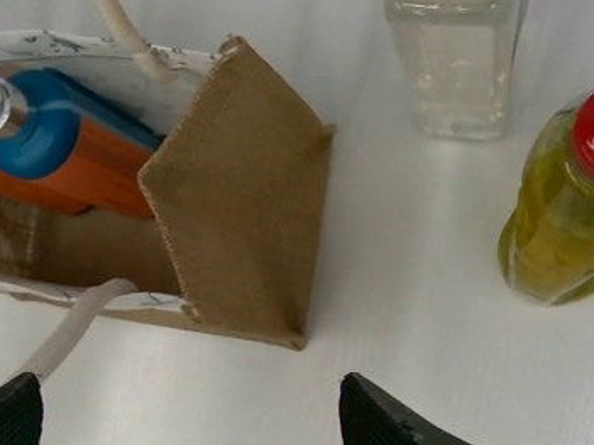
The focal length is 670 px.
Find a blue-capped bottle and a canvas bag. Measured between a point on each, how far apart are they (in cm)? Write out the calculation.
Blue-capped bottle: pixel (48, 132), depth: about 32.9 cm
Canvas bag: pixel (222, 264), depth: about 32.1 cm
Gap in the image plane: about 10.8 cm
Depth gap = 32.9 - 32.1 = 0.8 cm
Straight-line distance = sqrt(gap in the image plane^2 + depth gap^2) = sqrt(10.8^2 + 0.8^2) = 10.8 cm
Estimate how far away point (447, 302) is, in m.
0.380
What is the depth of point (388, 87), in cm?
40.3
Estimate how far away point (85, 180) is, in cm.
36.4
